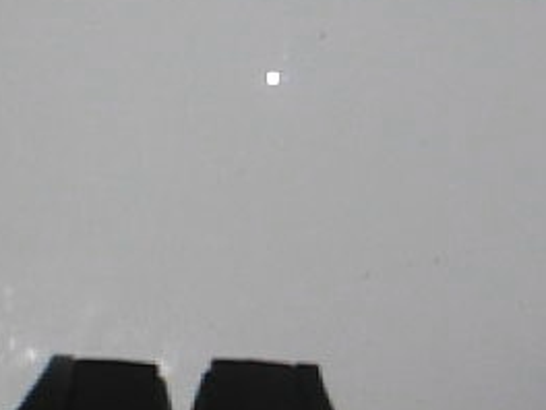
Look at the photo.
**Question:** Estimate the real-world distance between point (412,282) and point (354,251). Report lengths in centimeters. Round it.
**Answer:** about 3 cm

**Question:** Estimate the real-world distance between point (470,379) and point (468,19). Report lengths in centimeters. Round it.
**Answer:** about 30 cm

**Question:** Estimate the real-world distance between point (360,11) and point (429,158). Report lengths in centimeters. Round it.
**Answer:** about 15 cm

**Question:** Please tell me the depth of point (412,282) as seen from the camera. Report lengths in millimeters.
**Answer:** about 513 mm

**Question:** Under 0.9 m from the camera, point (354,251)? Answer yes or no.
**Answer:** yes

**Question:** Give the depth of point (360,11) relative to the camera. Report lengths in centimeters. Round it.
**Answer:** about 69 cm

